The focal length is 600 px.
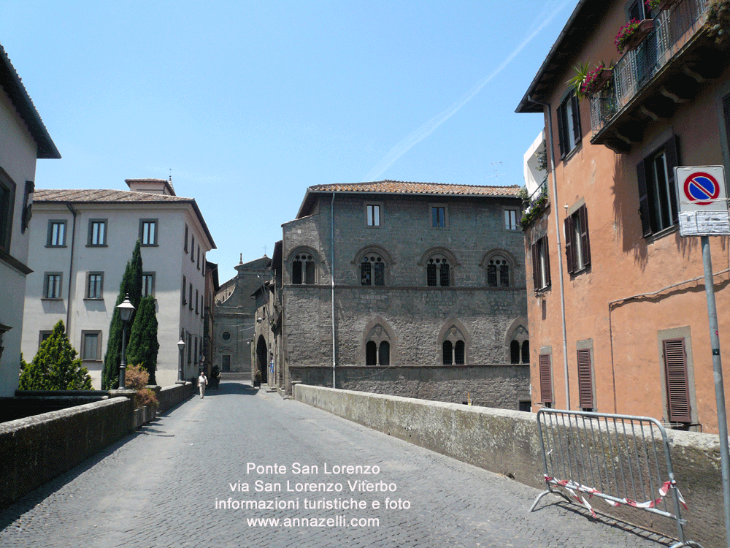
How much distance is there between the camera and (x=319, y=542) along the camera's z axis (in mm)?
5090

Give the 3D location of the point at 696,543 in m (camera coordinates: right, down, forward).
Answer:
(2.49, 2.02, 4.50)

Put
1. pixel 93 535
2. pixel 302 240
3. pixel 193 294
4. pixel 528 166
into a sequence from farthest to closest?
pixel 193 294
pixel 302 240
pixel 528 166
pixel 93 535

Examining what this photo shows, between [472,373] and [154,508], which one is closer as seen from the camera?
[154,508]

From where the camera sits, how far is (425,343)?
34.6 meters

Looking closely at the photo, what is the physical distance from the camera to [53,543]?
5.23 meters

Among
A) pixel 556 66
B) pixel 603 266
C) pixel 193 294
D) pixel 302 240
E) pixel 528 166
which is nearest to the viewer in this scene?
pixel 603 266

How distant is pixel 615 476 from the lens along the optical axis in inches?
214

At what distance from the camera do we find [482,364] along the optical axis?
34875 mm

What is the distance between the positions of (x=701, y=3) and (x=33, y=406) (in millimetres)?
15828

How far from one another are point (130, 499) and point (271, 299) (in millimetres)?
39222

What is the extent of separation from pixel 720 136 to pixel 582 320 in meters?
6.02

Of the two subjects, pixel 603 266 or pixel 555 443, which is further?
pixel 603 266

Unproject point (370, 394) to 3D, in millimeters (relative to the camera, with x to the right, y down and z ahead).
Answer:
(142, 3131, 15562)

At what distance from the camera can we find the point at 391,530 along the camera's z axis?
5445mm

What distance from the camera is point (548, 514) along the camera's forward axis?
19.3ft

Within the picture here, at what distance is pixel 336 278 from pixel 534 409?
57.7ft

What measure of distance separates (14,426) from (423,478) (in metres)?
4.96

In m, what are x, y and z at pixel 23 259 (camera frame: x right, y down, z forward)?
(-10.13, -0.42, 17.83)

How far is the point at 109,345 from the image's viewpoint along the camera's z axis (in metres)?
29.0

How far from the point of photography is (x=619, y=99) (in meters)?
11.3

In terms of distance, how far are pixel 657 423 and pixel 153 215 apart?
110ft
